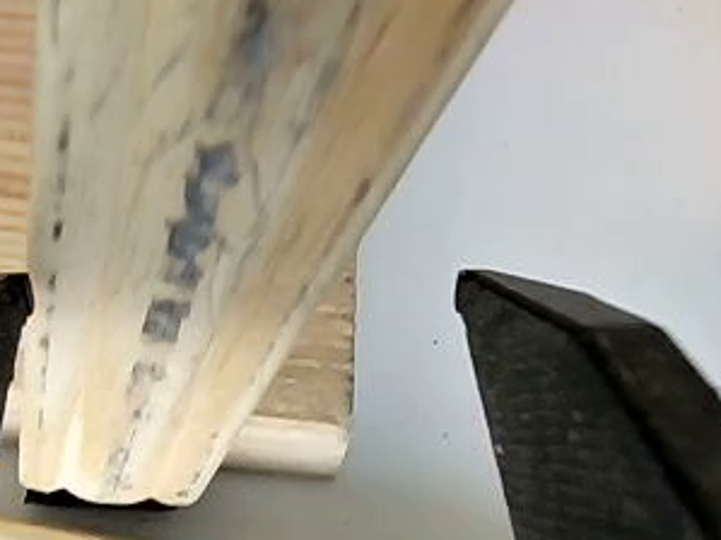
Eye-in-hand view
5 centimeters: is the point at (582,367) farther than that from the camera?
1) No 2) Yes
2) Yes
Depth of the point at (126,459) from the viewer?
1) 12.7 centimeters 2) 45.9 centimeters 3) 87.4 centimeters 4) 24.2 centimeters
1) 12.7 centimeters
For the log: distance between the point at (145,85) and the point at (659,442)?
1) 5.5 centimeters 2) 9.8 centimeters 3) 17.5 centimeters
1) 5.5 centimeters
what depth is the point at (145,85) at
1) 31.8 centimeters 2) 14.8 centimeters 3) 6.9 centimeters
3) 6.9 centimeters
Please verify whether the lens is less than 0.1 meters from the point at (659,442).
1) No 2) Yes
2) Yes
